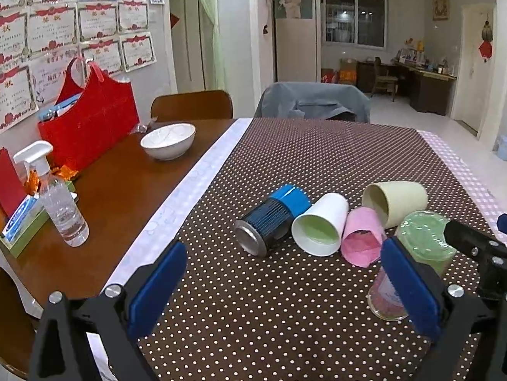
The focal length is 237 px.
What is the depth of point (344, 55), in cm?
447.8
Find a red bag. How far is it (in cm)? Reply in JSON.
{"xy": [88, 124], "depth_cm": 58.4}
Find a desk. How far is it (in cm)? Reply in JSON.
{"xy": [100, 193], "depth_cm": 46.8}
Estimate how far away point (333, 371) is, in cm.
18.3
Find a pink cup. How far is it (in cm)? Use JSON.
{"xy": [362, 236], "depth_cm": 30.5}
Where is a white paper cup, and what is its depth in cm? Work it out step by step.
Location: (321, 229)
Edge pixels: (296, 217), (343, 228)
Apparent size = sqrt((343 - 296)**2 + (228 - 217)**2) = 48 px
Actual size ~ 6.7 cm
Distance from the camera = focal length * actual size / apparent size = 237 * 6.7 / 48 = 33.1 cm
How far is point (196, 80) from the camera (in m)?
2.203
